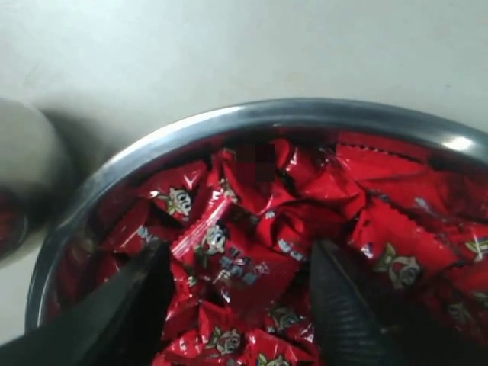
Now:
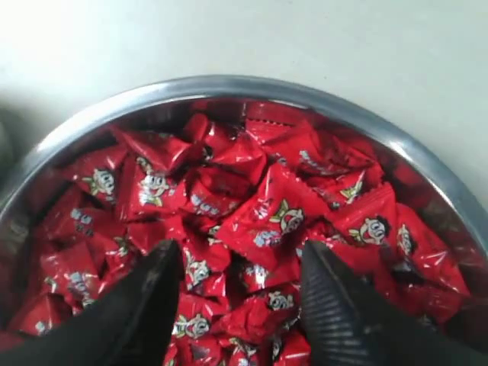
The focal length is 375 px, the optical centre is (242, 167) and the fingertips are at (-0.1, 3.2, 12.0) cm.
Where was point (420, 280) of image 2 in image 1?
out of view
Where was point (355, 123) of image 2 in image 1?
out of view
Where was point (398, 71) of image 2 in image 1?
out of view
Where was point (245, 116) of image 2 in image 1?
[337, 141]
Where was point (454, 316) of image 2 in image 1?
out of view
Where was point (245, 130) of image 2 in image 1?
[335, 155]
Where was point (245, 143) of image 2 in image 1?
[336, 174]
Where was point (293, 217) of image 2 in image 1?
[404, 266]
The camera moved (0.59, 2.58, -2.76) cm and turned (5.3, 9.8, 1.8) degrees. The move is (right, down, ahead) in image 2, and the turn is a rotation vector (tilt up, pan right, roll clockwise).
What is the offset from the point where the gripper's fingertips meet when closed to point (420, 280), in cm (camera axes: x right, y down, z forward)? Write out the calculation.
Same point in image 1: out of view, so can't triangulate
Depth ≈ 15.7 cm
Right of the camera = (x - centre x) × depth / focal length = (420 - 242) × 15.7 / 375 = 7.5 cm
Down from the camera = (y - centre y) × depth / focal length = (280 - 167) × 15.7 / 375 = 4.7 cm
From the fingertips = (right, down, depth) - fingertips = (7.5, 4.7, 15.7) - (-0.1, 3.2, 12.0) = (7.6, 1.5, 3.7) cm
Is that point where the fingertips would close? no
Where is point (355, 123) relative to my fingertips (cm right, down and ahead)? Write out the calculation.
Same point in image 1: out of view, so can't triangulate
Depth ≈ 13.3 cm
Right of the camera = (x - centre x) × depth / focal length = (355 - 242) × 13.3 / 375 = 4.0 cm
Down from the camera = (y - centre y) × depth / focal length = (123 - 167) × 13.3 / 375 = -1.6 cm
From the fingertips = (right, down, depth) - fingertips = (4.0, -1.6, 13.3) - (-0.1, 3.2, 12.0) = (4.1, -4.8, 1.3) cm
Is that point where the fingertips would close? no
